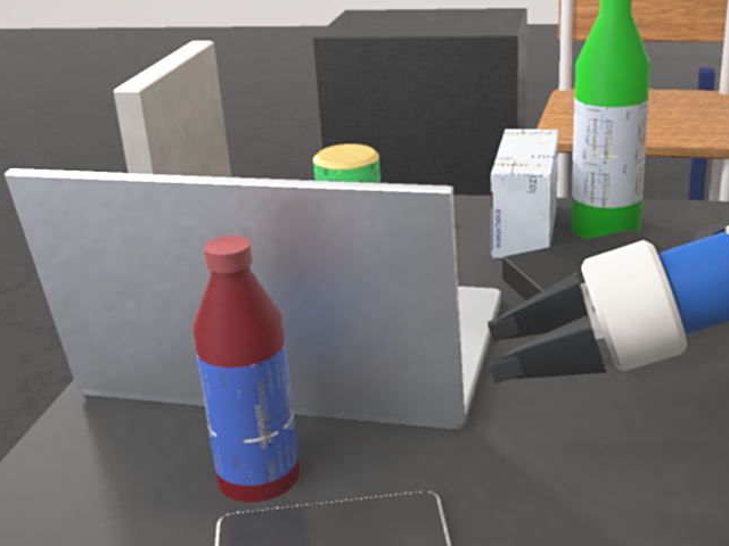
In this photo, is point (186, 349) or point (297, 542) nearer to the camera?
point (297, 542)

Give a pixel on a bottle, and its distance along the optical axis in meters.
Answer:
[245,378], 0.649 meters

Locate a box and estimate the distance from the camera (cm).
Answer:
(524, 191), 98.9 cm

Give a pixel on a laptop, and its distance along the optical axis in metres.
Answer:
(310,255), 0.693 metres

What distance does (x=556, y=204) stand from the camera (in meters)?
1.153

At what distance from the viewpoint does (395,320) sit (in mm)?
707

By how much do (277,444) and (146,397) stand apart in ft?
0.603

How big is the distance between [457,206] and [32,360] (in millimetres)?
1450

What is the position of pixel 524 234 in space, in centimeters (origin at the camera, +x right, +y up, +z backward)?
(16.7, 4.0, -101.0)

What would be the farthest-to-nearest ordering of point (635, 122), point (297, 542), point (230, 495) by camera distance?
point (635, 122)
point (230, 495)
point (297, 542)

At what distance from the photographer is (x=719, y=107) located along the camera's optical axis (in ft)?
7.195

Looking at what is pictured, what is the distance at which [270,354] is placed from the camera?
2.139ft

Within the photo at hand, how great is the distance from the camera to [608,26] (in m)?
0.968

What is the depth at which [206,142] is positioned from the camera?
218.0 cm

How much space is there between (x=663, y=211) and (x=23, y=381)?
1.579m

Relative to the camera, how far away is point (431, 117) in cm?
272.5

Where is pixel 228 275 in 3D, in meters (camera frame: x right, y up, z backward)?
(-0.088, -0.002, -0.635)

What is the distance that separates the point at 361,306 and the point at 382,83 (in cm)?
208.0

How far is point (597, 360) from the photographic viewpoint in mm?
641

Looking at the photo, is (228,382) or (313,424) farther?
(313,424)
